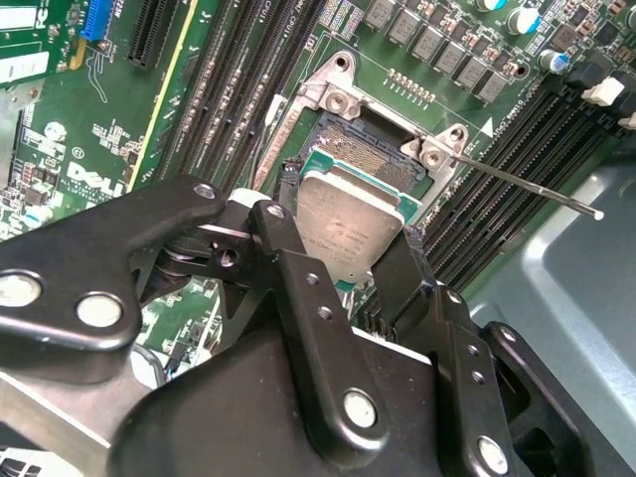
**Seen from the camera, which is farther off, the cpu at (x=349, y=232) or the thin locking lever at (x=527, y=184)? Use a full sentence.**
Comparing the thin locking lever at (x=527, y=184) and the cpu at (x=349, y=232), the more distant object is the cpu.

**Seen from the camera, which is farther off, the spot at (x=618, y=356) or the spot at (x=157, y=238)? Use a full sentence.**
Comparing the spot at (x=157, y=238) and the spot at (x=618, y=356), the more distant object is the spot at (x=618, y=356).

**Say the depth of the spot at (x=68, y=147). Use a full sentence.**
The spot at (x=68, y=147) appears at a camera distance of 17.0 cm.

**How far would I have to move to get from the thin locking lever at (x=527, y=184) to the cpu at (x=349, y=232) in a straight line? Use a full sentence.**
As the crow flies, the thin locking lever at (x=527, y=184) to the cpu at (x=349, y=232) is 6.1 cm.

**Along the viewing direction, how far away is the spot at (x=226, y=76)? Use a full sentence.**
In camera coordinates, the spot at (x=226, y=76) has a depth of 15.2 cm.

